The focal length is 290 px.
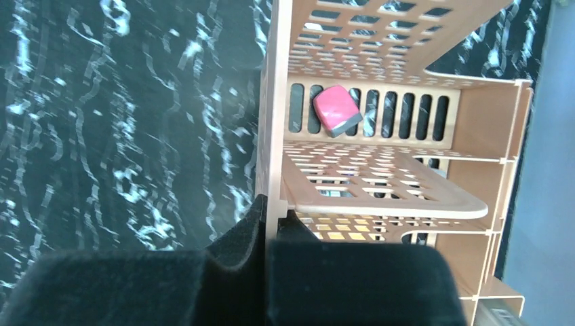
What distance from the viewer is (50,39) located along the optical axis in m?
0.31

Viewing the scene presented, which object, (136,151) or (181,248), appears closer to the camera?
(136,151)

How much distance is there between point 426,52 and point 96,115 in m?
0.35

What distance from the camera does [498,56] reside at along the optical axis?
38.4 cm

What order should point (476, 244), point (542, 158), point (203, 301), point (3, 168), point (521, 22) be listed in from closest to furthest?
point (203, 301) → point (476, 244) → point (3, 168) → point (521, 22) → point (542, 158)

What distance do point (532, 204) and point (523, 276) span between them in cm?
11.0

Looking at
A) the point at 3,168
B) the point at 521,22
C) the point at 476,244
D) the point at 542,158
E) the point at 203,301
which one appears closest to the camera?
the point at 203,301

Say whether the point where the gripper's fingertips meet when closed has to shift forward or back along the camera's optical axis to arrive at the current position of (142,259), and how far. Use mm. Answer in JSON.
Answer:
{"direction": "back", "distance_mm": 116}

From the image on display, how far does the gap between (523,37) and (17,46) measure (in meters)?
0.60

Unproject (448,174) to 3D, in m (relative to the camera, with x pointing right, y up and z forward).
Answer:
(0.197, -0.011, 0.360)

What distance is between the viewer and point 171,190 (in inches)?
14.10

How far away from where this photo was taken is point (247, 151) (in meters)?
0.36

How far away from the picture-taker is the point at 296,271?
32 millimetres

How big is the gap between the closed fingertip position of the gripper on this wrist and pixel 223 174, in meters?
0.23

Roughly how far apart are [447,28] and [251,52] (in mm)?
215

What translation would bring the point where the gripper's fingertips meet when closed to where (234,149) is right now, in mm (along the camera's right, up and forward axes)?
(-57, 38, 211)

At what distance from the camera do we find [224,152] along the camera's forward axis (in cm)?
35.9

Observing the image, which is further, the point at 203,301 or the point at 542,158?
the point at 542,158

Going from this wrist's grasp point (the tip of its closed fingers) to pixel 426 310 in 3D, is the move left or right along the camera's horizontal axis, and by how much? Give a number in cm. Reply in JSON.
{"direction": "right", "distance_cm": 2.2}

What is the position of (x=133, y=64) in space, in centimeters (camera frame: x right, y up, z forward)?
(-17.4, 11.4, 32.9)

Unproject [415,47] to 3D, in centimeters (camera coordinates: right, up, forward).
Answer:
(9.9, 9.2, 22.6)

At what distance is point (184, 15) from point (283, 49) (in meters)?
0.28

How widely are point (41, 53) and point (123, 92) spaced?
0.295ft

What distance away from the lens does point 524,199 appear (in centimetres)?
42.6

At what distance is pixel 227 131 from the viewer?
35.5cm

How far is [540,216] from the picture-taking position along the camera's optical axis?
1.366ft
